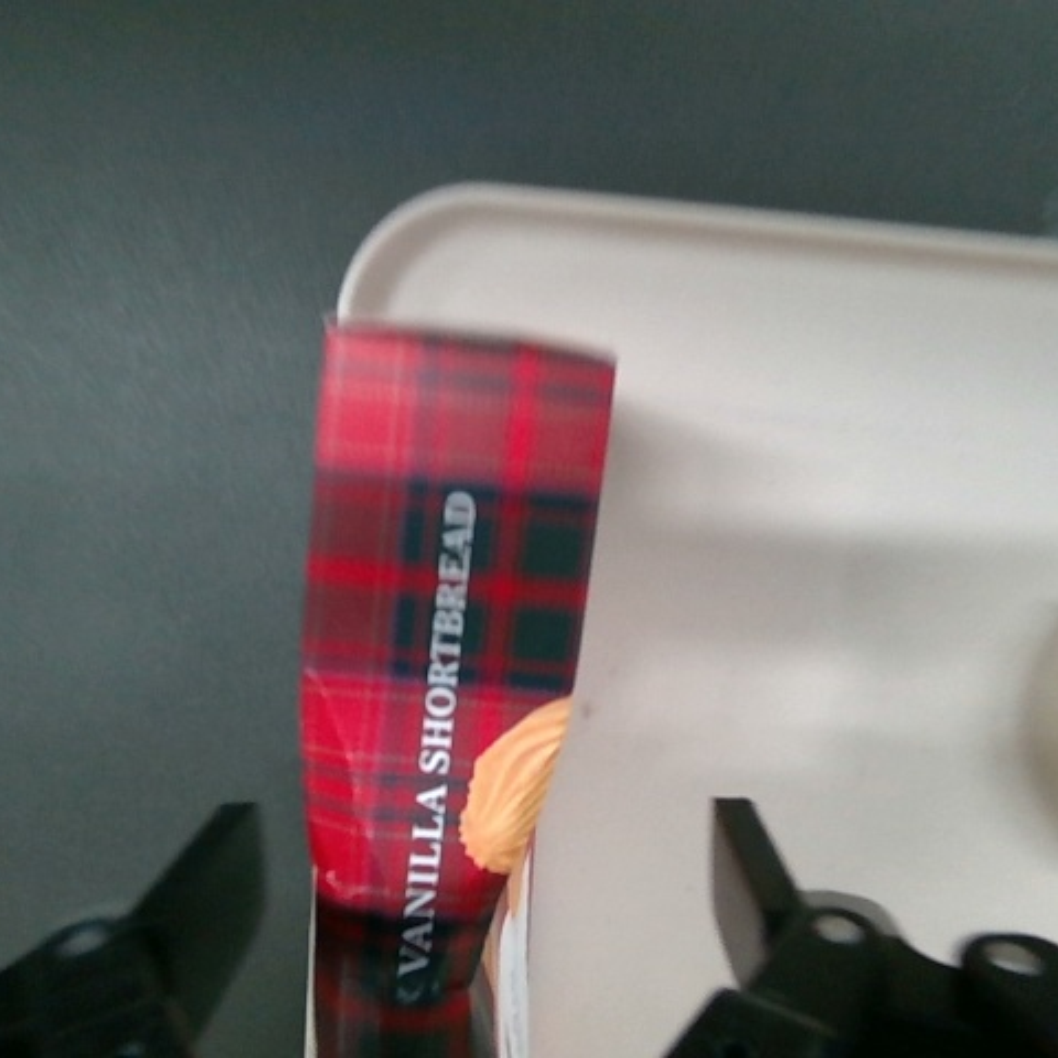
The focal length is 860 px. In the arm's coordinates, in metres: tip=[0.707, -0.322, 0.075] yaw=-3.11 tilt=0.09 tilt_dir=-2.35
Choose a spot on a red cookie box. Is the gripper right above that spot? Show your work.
Red cookie box: pixel (459, 662)
Where the gripper would land: (480, 814)
Error right in the image ≈ -0.002 m
Error up in the image ≈ 0.042 m
Image right, in the arm's axes = (cos(yaw), sin(yaw)) = (cos(-3.11), sin(-3.11)) = (-1.000, -0.032)
Image up, in the arm's axes = (-sin(yaw), cos(yaw)) = (0.032, -1.000)
Move = error right × image right + error up × image up = -0.002 × (-1.000, -0.032) + 0.042 × (0.032, -1.000) = (0.003, -0.042) m
New position = tip + move = (0.707, -0.322) + (0.003, -0.042) = (0.710, -0.364) m
Length of the move = √(0.003² + (-0.042)²) = 0.042 m
Lined up (within 0.02 m)? 0.042 ≥ 0.02, so no
